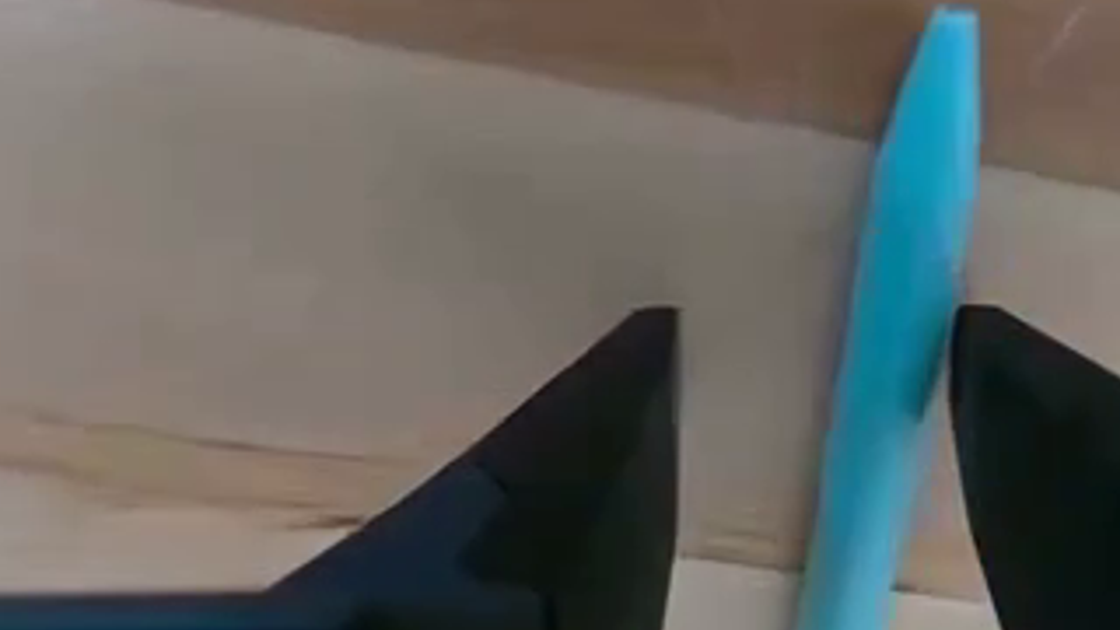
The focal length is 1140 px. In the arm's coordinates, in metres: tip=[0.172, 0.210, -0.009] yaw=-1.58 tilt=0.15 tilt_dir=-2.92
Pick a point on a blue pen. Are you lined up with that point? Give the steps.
Blue pen: at (929, 152)
Going straight down, the gripper lands at: (817, 280)
Offset right in the image ≈ 0.009 m
Offset up in the image ≈ 0.018 m
Image right, in the arm's axes = (cos(yaw), sin(yaw)) = (cos(-1.58), sin(-1.58)) = (-0.009, -1.000)
Image up, in the arm's axes = (-sin(yaw), cos(yaw)) = (1.000, -0.009)
Move = offset right × image right + offset up × image up = 0.009 × (-0.009, -1.000) + 0.018 × (1.000, -0.009) = (0.018, -0.009) m
Target = tip + move = (0.172, 0.210) + (0.018, -0.009) = (0.190, 0.201) m
Length of the move = √(0.018² + (-0.009)²) = 0.02012 m
Lined up (within 0.02 m)? 0.02012 ≥ 0.02, so no
